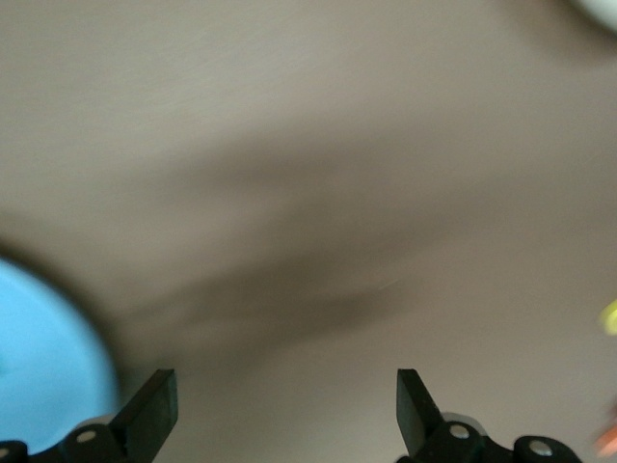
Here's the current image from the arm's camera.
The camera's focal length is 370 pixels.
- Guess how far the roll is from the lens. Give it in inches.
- No roll visible
- Depth to the point at [67, 80], please. Give it in inches.
- 7.8 inches
- Could you work out the distance between the point at [109, 203] and the point at [481, 87] (inches)?
- 9.4 inches
